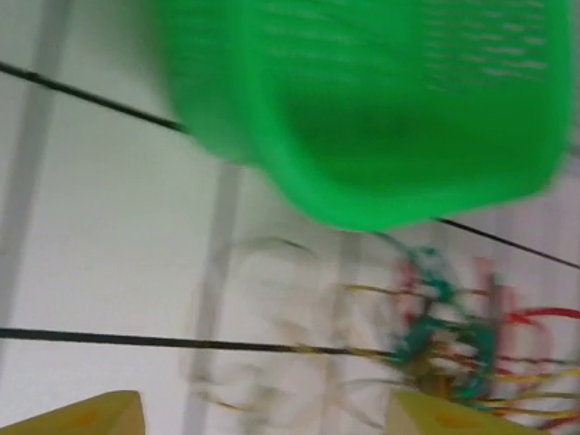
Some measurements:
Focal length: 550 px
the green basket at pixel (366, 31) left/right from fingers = Right: 6.6 cm.
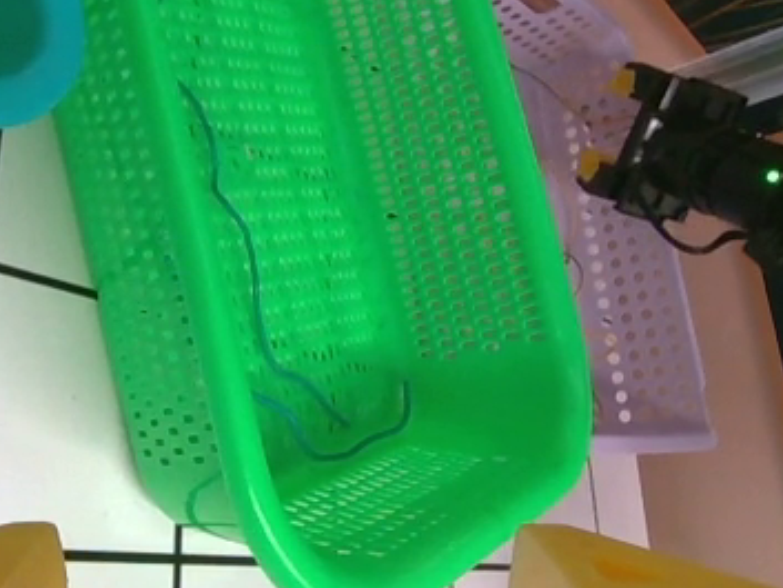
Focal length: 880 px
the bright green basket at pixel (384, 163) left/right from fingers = Right: 5.8 cm.
